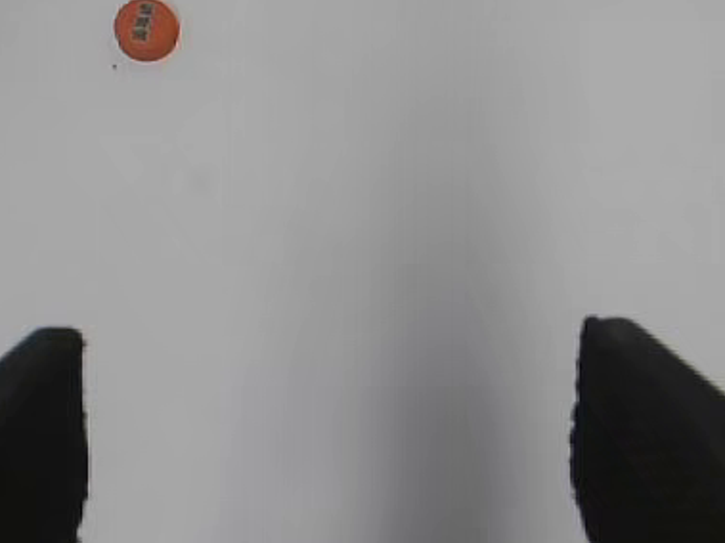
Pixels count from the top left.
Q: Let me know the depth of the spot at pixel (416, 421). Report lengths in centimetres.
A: About 41.5 cm from the camera.
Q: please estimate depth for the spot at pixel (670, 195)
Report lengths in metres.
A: I'd say 0.451 m.
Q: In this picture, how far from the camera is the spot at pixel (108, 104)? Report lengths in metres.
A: Estimated at 0.446 m.
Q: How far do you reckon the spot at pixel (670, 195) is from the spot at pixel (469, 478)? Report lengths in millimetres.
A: approx 166 mm
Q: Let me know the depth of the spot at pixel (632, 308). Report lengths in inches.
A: I'd say 17.1 in.
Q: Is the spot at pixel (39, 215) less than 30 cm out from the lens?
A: no
